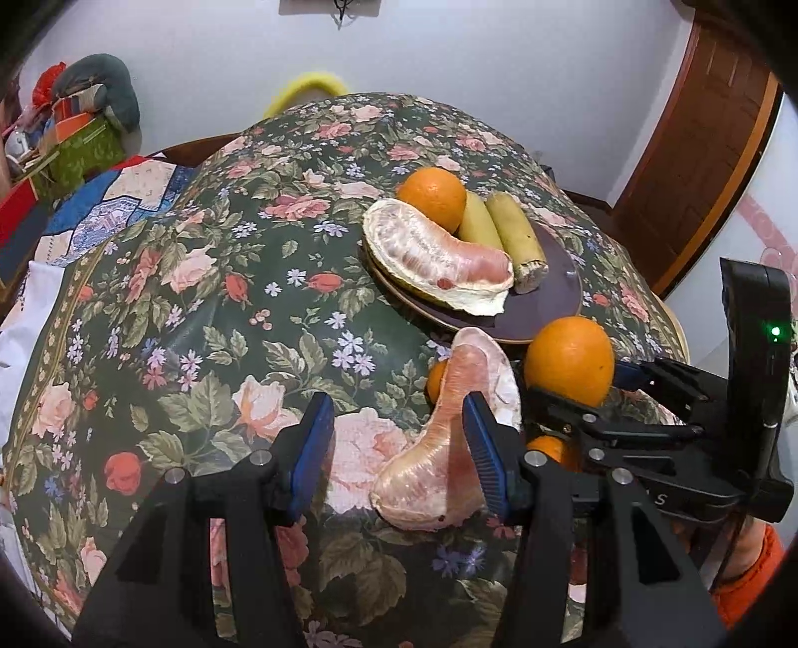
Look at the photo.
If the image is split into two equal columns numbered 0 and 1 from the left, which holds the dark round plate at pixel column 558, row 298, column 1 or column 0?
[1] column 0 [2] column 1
2
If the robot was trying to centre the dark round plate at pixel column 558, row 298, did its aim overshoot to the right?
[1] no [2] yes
1
